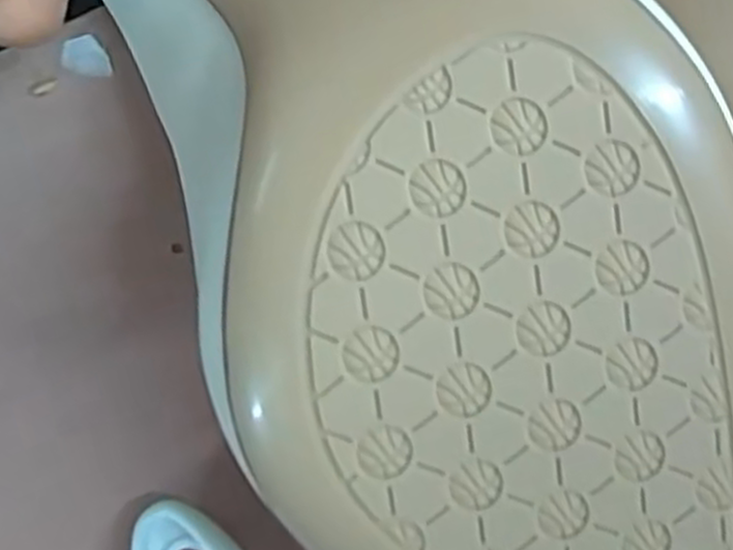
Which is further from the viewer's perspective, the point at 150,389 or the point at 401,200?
the point at 150,389

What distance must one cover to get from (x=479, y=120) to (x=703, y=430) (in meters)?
0.049

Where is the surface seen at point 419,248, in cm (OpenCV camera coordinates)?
(0.7, -0.3, 9.7)

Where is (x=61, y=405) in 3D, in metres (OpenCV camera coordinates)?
(-0.060, 0.026, 0.174)

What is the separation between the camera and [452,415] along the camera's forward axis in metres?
0.100

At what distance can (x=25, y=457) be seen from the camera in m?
0.171

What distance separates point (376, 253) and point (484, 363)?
1.9 cm

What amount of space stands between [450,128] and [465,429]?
0.120 feet

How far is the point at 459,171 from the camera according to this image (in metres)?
0.095

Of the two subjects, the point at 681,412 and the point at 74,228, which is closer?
the point at 681,412

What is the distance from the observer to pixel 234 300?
0.328 ft

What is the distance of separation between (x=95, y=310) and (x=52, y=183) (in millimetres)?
31

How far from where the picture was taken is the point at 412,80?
96mm

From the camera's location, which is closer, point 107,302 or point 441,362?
point 441,362

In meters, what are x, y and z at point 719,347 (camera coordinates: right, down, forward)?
(0.044, 0.009, 0.099)

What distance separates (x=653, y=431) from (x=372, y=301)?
0.130ft

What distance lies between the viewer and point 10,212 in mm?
185

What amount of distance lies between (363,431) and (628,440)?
33 mm

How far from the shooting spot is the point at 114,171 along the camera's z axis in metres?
0.184

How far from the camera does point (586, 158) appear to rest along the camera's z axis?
0.094m

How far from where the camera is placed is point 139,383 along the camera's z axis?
0.174 meters

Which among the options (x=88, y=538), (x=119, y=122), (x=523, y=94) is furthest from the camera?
(x=119, y=122)

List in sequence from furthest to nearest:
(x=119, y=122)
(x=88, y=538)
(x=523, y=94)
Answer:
(x=119, y=122) → (x=88, y=538) → (x=523, y=94)
